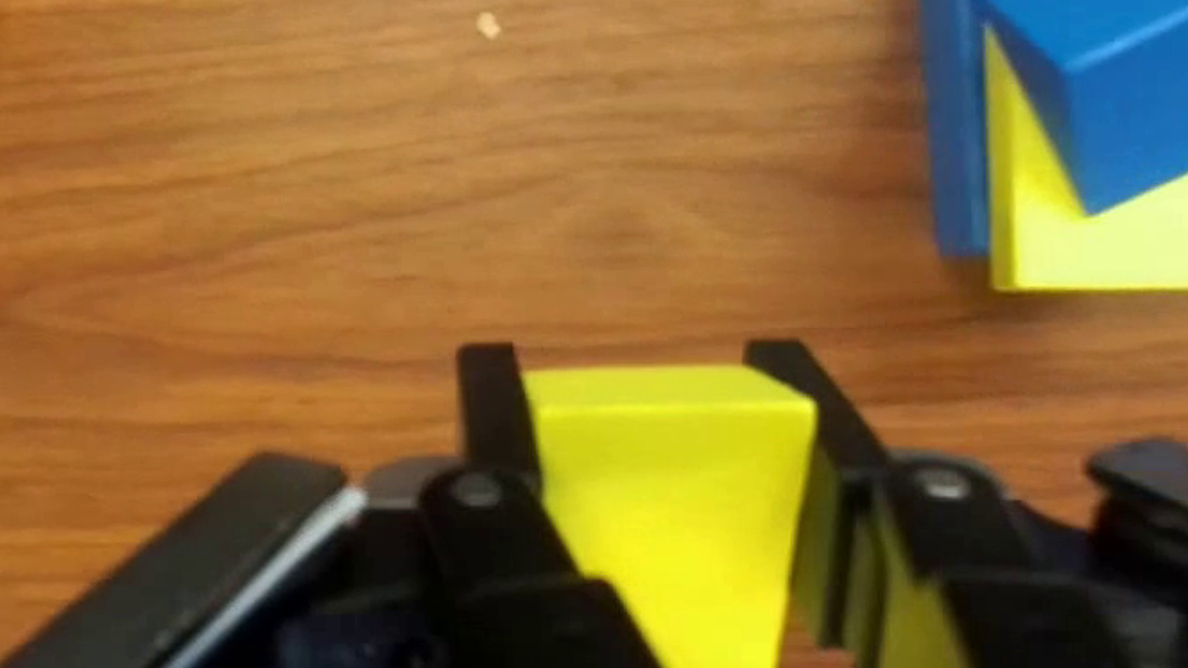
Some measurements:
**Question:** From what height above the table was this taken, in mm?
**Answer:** 279 millimetres

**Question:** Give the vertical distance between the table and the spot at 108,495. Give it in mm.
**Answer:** 0 millimetres

